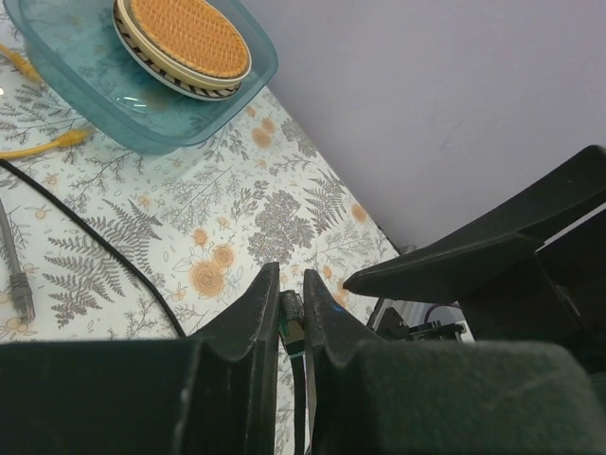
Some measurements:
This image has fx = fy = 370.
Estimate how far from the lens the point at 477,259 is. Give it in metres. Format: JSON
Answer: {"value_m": 0.166}
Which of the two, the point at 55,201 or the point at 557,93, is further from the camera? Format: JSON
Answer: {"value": "point at 557,93"}
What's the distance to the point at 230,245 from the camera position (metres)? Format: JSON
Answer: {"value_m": 0.501}
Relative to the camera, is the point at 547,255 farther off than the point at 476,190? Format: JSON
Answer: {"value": false}
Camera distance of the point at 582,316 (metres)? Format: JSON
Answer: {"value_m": 0.156}
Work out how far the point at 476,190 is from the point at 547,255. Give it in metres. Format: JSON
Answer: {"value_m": 0.535}
